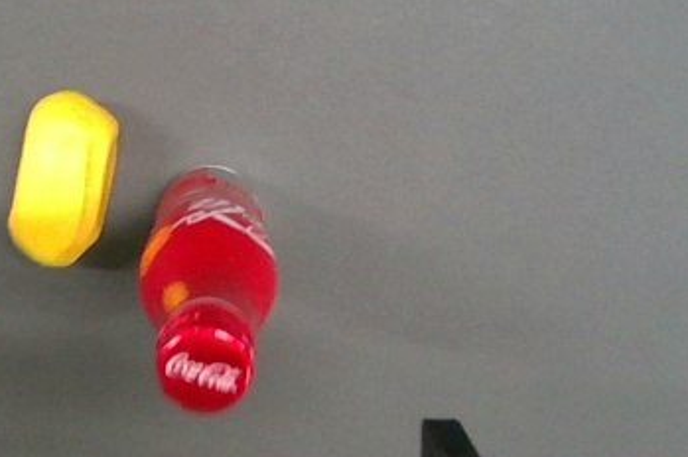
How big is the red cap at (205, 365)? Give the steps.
Real size ≈ 2.8 cm
Edges: (205, 302), (205, 412)
Size in the image = 412 - 302 = 110 px
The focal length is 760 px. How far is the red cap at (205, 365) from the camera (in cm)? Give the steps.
Depth = focal length · real size / size in the image = 760 · 2.8 / 110 = 19.3 cm
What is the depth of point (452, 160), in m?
0.379
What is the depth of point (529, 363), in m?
0.400
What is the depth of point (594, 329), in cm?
39.9
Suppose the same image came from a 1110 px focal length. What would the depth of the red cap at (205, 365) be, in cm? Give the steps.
Depth = focal length · real size / size in the image = 1110 · 2.8 / 110 = 28.3 cm
